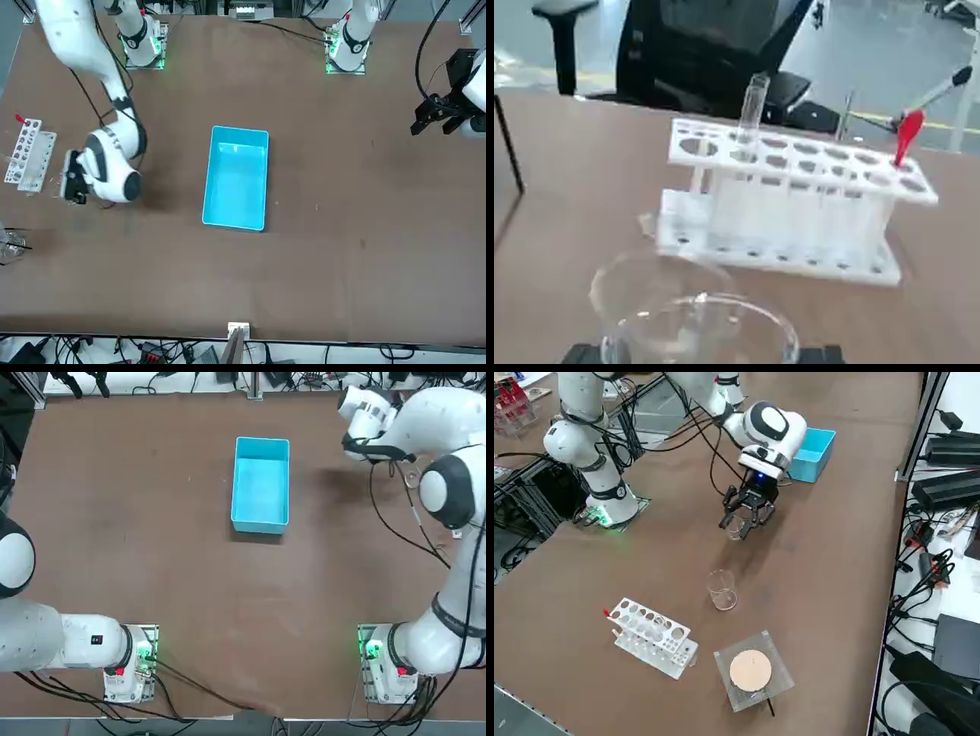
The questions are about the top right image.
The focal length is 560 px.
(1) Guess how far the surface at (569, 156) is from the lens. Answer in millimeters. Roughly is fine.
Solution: Approx. 585 mm.
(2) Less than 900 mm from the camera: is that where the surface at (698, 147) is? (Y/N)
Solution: Y.
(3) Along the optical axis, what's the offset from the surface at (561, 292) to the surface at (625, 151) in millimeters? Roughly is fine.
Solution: Approx. 201 mm.
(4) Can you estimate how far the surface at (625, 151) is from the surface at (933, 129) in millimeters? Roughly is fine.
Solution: Approx. 2627 mm.
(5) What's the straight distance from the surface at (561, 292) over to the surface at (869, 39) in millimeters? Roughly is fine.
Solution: Approx. 4364 mm.
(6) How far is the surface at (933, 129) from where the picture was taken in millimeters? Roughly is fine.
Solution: Approx. 2962 mm.
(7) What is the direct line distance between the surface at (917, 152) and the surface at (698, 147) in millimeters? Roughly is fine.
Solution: Approx. 434 mm.
